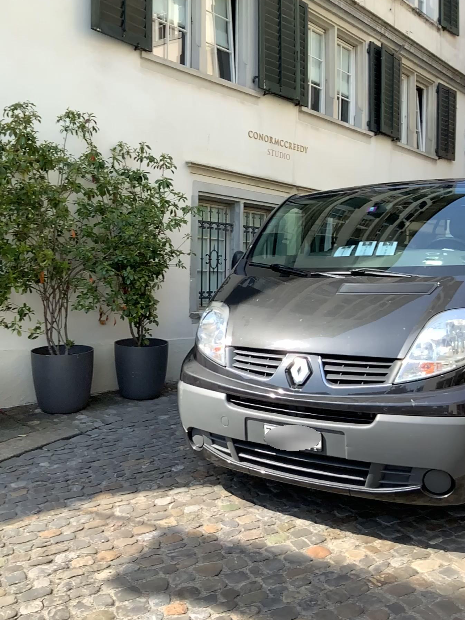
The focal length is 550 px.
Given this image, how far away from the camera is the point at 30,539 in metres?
2.68

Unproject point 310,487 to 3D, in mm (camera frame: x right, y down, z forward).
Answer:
(455, 1037, 3205)

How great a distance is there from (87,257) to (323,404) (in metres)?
2.90

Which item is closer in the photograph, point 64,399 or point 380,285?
point 380,285

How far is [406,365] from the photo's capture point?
2.55 metres

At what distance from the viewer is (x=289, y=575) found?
2348 millimetres

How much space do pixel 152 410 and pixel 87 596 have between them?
274cm

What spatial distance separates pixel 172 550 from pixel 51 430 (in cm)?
215

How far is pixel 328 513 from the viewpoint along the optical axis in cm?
297

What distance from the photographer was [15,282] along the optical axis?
14.4 ft

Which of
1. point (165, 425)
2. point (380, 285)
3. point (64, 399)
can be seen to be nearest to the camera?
point (380, 285)

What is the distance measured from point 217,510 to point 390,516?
937mm

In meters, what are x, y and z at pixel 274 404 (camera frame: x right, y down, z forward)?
(0.21, 0.47, 2.74)

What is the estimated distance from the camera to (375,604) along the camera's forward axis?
7.07 feet

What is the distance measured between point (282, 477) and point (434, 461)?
3.28ft

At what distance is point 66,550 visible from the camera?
2.58m

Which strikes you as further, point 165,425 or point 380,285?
point 165,425

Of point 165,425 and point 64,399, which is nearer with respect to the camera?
point 165,425

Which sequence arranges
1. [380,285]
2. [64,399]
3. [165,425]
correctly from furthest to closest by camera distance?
[64,399]
[165,425]
[380,285]

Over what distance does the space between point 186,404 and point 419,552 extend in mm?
1489

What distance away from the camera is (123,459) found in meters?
3.76

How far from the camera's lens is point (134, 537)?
2693 millimetres

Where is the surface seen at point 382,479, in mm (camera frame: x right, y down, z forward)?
(815, 920, 2969)
